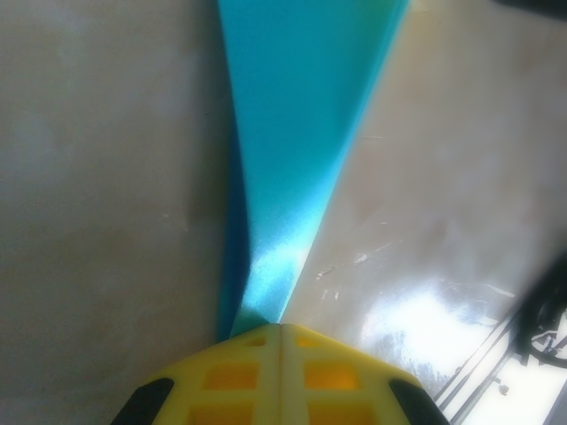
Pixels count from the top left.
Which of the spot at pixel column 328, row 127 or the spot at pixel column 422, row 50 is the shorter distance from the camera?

spot at pixel column 328, row 127

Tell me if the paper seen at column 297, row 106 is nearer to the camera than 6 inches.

Yes

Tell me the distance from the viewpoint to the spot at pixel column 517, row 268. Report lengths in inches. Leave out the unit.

9.2

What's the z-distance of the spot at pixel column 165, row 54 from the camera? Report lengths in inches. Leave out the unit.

2.5

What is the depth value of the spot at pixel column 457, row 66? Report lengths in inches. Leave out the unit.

5.0

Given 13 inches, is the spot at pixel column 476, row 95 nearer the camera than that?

Yes

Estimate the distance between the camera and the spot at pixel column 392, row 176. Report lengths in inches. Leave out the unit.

4.7

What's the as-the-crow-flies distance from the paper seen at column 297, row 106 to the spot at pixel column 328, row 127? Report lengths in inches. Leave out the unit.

0.4

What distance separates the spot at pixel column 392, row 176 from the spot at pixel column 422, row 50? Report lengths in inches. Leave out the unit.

1.6

